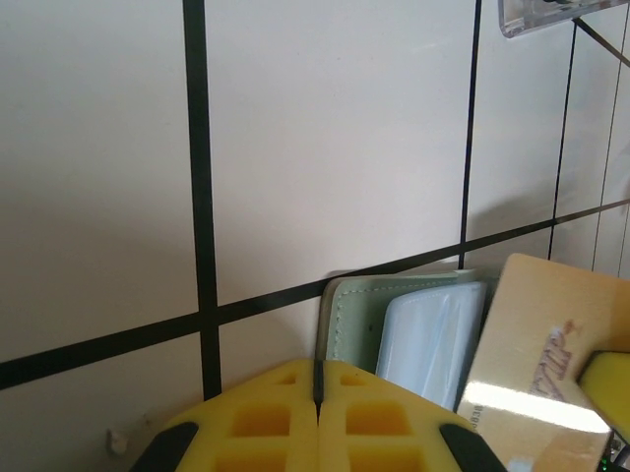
1. the depth at the point at <424, 290>?
a) 19 centimeters b) 12 centimeters c) 31 centimeters
b
2. which of the point at <440, 309> and the point at <95, 424> does the camera see from farther away
a) the point at <95, 424> b) the point at <440, 309>
b
3. What is the distance between the camera and the point at <229, 117>?
a) 7 centimeters b) 12 centimeters
a
4. Estimate the distance between the camera and the point at <142, 391>.
a) 7 centimeters b) 11 centimeters c) 3 centimeters d) 4 centimeters
a
5. What's the depth to the point at <116, 143>?
a) 3 centimeters b) 6 centimeters
b
6. What is the distance between the point at <229, 117> and the point at <142, 391>, measured point to point?
a) 5 centimeters b) 8 centimeters
a
7. Along the viewing direction, how far away is the point at <76, 395>?
a) 13 centimeters b) 6 centimeters
b
